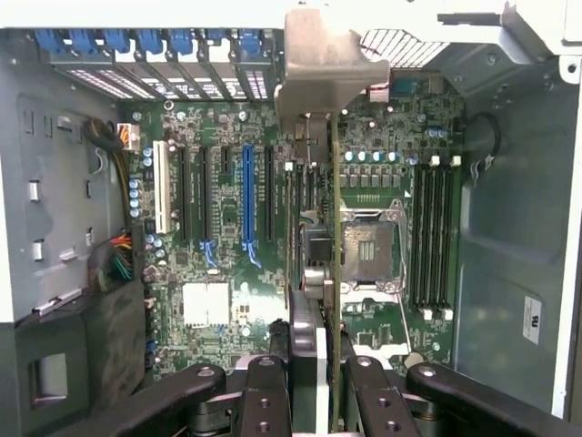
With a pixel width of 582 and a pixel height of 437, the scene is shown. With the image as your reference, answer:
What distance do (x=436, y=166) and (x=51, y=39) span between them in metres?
0.31

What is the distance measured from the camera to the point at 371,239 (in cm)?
34.9

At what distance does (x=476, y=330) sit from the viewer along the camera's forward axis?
319mm

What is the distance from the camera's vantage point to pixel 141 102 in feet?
1.10

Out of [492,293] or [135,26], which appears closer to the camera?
[135,26]

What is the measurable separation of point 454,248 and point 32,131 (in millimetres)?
359

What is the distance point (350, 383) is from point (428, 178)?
0.935ft

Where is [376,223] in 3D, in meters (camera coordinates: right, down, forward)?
(0.084, 0.001, 0.347)

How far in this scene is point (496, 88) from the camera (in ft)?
0.84

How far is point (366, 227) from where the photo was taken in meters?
0.35

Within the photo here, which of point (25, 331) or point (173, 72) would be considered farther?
point (173, 72)

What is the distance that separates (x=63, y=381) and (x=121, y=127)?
205mm

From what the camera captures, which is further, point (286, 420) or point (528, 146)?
point (528, 146)

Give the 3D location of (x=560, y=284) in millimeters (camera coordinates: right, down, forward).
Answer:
(160, 37, 210)

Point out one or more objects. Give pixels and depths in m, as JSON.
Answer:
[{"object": "CPU socket", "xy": [368, 250], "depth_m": 0.350}]

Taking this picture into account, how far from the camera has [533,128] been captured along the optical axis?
0.24m

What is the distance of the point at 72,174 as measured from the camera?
26.7 centimetres

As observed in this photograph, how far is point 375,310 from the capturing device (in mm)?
357
